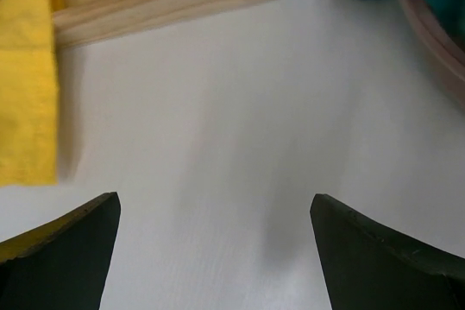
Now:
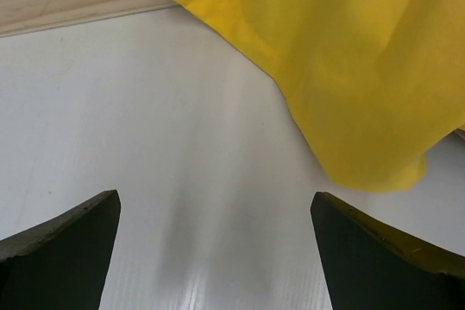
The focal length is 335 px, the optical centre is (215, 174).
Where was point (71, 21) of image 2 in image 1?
[167, 20]
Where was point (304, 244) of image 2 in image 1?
hidden
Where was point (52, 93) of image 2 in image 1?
[153, 76]
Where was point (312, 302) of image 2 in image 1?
hidden
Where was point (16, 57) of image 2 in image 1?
[131, 50]
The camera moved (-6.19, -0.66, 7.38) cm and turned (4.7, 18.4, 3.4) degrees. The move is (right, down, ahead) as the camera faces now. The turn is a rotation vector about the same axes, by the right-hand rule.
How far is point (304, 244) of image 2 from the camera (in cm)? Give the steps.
In image 1: hidden, so can't triangulate
Estimated depth ≈ 24.9 cm
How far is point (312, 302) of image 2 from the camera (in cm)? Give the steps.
In image 1: hidden, so can't triangulate
Estimated depth ≈ 23.7 cm
